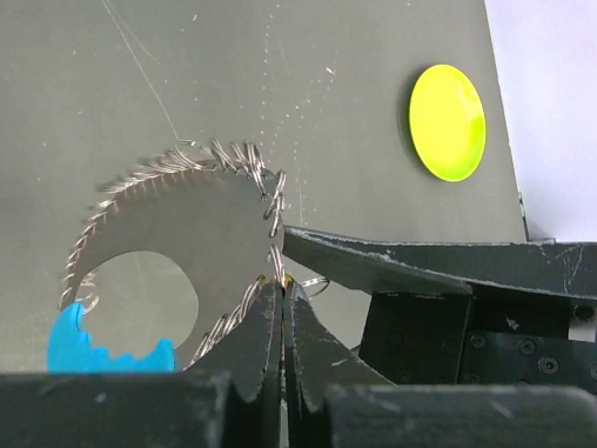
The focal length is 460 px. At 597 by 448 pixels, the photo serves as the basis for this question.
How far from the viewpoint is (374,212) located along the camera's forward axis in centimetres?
55.0

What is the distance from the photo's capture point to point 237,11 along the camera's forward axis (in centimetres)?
45.6

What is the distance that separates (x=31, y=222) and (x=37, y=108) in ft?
0.29

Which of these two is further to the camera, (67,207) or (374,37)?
(374,37)

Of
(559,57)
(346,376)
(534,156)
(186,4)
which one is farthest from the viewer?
(534,156)

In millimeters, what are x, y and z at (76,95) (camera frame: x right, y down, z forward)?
(-181, -105, 368)

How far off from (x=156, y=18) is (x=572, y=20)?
572 millimetres

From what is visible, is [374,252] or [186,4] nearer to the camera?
[374,252]

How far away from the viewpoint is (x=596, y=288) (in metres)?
0.15

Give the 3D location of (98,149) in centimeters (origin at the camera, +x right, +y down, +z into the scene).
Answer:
(-16.7, -6.2, 37.6)

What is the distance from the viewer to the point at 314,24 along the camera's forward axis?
0.51m

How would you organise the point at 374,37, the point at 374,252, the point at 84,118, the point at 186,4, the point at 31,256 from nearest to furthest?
the point at 374,252, the point at 31,256, the point at 84,118, the point at 186,4, the point at 374,37

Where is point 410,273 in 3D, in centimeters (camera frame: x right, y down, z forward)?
(4.1, 1.8, 17.1)

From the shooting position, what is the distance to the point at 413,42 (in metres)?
0.60

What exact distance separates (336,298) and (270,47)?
27.7 cm

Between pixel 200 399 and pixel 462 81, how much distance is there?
67.1cm

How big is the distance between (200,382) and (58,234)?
0.37 m

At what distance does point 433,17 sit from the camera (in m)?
0.62

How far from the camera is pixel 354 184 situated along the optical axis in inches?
21.03

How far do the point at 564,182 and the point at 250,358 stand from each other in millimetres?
770

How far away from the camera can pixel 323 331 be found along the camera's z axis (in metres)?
0.10

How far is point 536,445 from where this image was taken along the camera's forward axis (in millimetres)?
31

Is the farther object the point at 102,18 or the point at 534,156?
the point at 534,156
